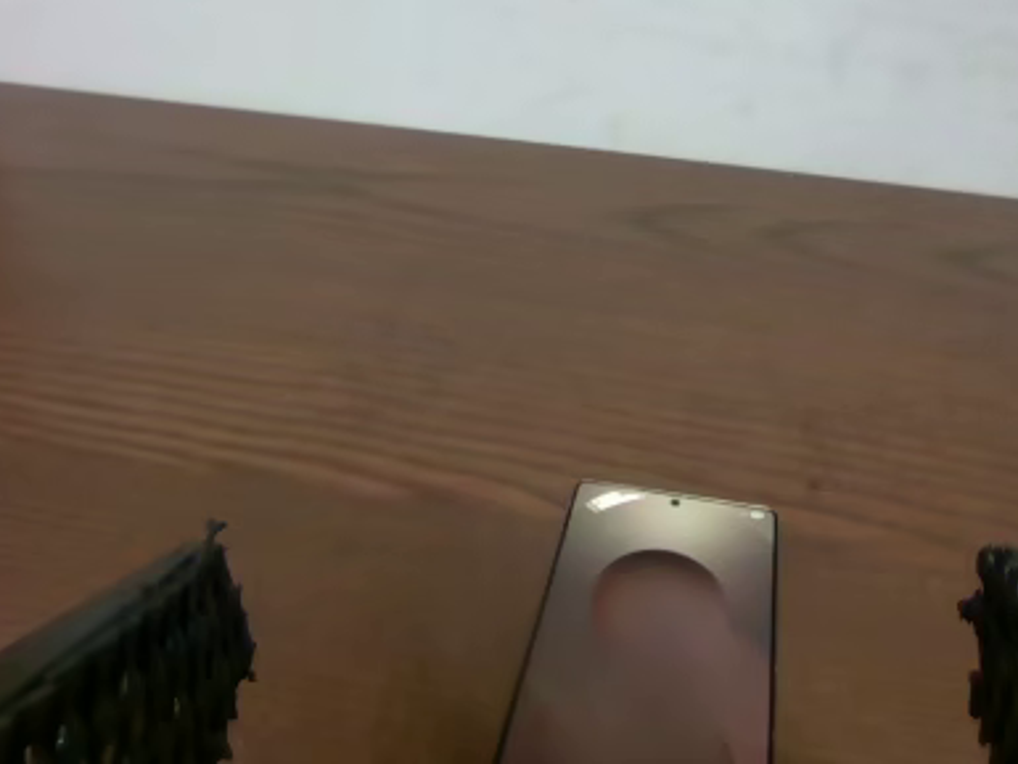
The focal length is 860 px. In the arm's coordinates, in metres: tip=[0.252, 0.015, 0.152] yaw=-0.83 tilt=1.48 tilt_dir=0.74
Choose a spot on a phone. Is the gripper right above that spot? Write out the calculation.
Phone: at (651, 659)
Spot straight below the gripper: below the image
Gap right in the image ≈ 0.023 m
Gap up in the image ≈ 0.109 m
Image right, in the arm's axes = (cos(yaw), sin(yaw)) = (cos(-0.83), sin(-0.83)) = (0.675, -0.738)
Image up, in the arm's axes = (-sin(yaw), cos(yaw)) = (0.738, 0.675)
Move = gap right * image right + gap up * image up = 0.023 * (0.675, -0.738) + 0.109 * (0.738, 0.675) = (0.096, 0.057) m
New position = tip + move = (0.252, 0.015) + (0.096, 0.057) = (0.348, 0.072) m
Distance to move = sqrt(0.096^2 + 0.057^2) = 0.112 m
Lined up (within 0.02 m)? 0.112 >= 0.02, so no
